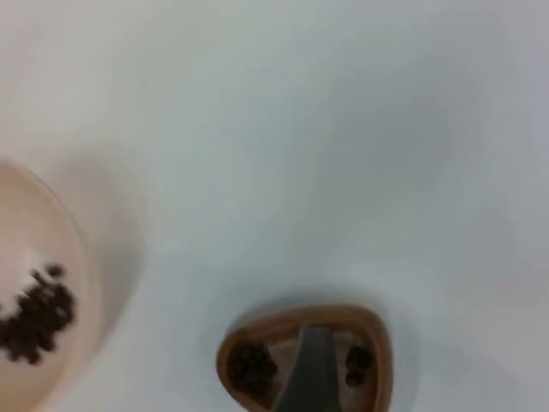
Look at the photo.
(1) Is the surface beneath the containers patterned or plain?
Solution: Plain
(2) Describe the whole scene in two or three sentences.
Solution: A pale round dish and a smaller brown container with rounded corners sit on a plain white surface, each holding small dark pieces. The dish is cut off by the left edge of the photo, and the container is cut off by the bottom edge. A dark, blurry shape, likely part of the gripper, reaches over the middle of the container.
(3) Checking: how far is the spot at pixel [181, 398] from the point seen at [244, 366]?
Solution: 4.7 cm
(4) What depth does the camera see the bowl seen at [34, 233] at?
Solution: 32.4 cm
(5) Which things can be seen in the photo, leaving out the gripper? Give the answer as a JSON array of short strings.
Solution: ["pale round dish", "brown container with rounded corners", "small dark pieces", "white surface"]
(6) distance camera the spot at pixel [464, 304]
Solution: 30.6 cm
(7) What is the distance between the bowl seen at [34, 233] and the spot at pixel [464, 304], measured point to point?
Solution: 26.2 cm
